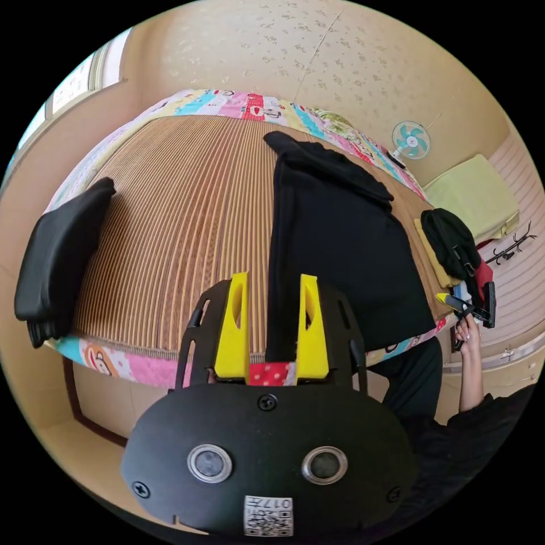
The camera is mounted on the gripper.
The spot at [323, 227] lies at roughly 350 millimeters from the camera.
Checking the spot at [268, 285] against the spot at [160, 155], the farther from the camera turns out to be the spot at [160, 155].
The picture puts the spot at [363, 212] at a depth of 420 millimeters.
Relative to the camera, the spot at [198, 244] sits at a depth of 270 millimeters.
